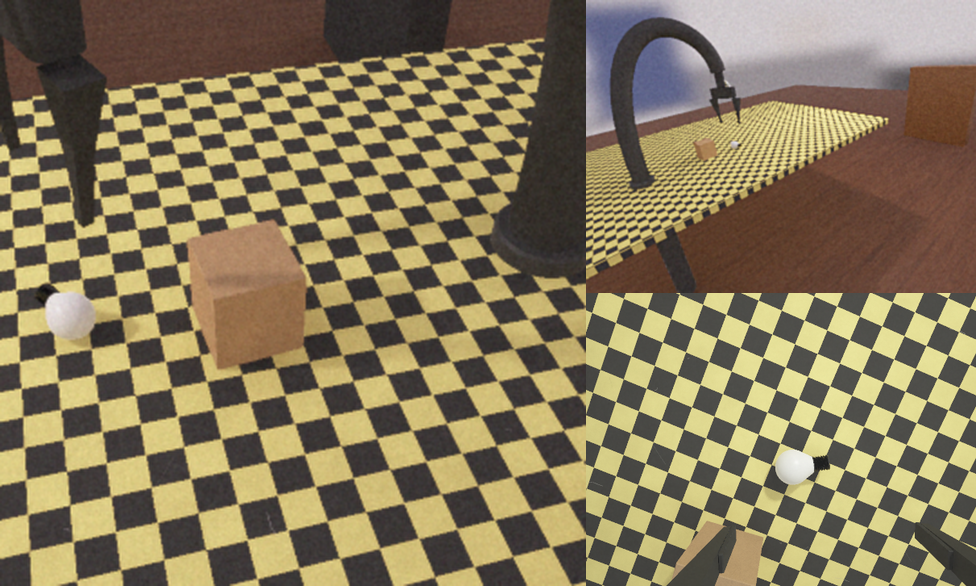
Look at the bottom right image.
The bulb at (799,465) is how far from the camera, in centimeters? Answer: 22.5 cm or so.
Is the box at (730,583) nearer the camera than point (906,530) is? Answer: Yep.
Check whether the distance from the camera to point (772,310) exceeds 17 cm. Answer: Yep.
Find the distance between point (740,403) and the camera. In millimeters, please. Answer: The camera is 254 mm from point (740,403).
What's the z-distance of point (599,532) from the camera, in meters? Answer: Roughly 0.272 m.
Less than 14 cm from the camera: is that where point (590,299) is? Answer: Nope.
